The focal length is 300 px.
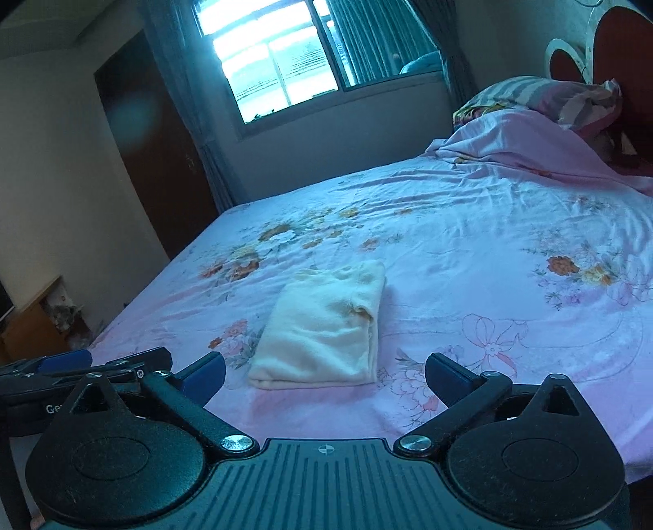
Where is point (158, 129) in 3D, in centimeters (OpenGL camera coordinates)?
(-146.5, 133.1, -212.9)

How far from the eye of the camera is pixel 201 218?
98.80 inches

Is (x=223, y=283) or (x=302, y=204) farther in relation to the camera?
(x=302, y=204)

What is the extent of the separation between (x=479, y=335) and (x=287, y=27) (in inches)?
99.80

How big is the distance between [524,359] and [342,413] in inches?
9.35

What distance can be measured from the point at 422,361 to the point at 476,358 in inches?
2.84

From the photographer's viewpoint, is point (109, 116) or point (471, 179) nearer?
point (471, 179)

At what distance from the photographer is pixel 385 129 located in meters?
1.930

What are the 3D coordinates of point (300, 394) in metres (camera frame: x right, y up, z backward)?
(-0.034, -0.153, -0.395)

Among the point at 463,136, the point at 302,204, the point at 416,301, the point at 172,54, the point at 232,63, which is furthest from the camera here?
the point at 232,63

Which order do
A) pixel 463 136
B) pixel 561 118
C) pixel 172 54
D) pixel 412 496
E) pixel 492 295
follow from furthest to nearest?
pixel 172 54, pixel 463 136, pixel 561 118, pixel 492 295, pixel 412 496

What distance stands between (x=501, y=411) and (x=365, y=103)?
2223 mm

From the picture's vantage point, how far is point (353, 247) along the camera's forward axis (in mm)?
728

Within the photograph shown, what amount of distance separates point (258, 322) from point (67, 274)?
229.0 cm

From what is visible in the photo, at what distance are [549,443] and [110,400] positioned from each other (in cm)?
10.8

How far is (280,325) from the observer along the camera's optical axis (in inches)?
18.95

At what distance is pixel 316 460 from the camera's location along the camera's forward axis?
0.173 feet

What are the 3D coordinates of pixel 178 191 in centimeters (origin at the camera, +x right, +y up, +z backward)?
(-132.7, 81.1, -243.0)

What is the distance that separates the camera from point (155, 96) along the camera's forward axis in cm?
195.1

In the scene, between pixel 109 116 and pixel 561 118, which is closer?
pixel 561 118

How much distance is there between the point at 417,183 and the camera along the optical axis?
1003 mm

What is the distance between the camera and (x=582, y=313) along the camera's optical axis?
32.3cm

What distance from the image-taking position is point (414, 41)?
2.408 m
